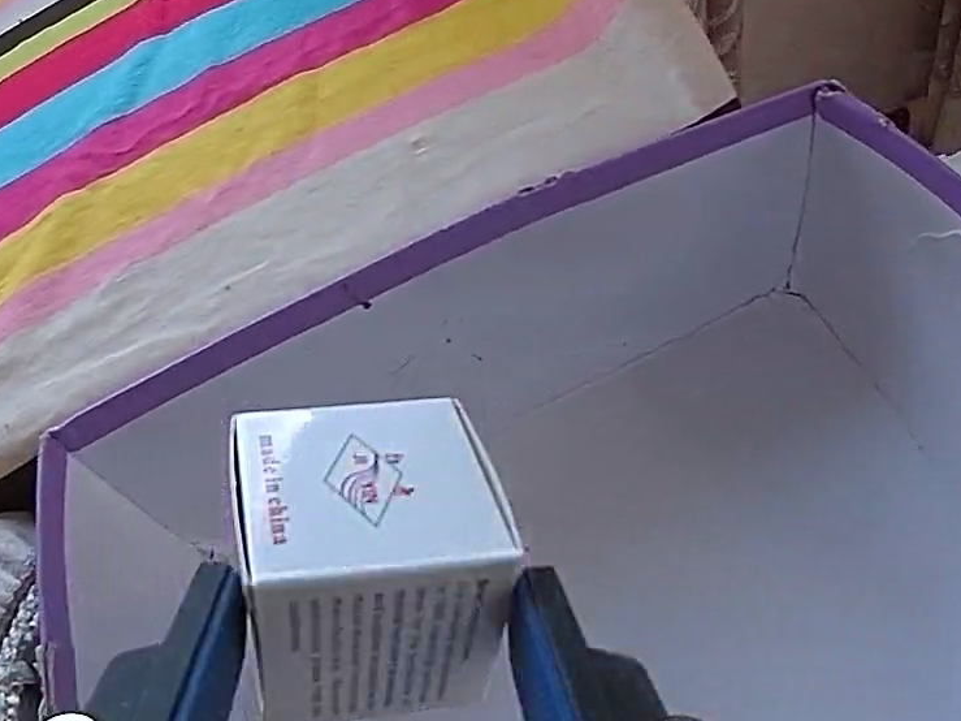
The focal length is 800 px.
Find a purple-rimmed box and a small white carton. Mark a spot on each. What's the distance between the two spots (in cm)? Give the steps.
Purple-rimmed box: at (825, 449), depth ≈ 27.8 cm
Small white carton: at (377, 538), depth ≈ 11.3 cm
Gap across the image ≈ 17.5 cm
Depth gap = 27.8 - 11.3 = 16.5 cm
Straight-line distance = √(gap across the image² + depth gap²) = √(17.5² + 16.5²) = 24.1 cm
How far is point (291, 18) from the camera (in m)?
0.36
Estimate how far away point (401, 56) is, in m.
0.32
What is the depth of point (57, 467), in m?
0.24
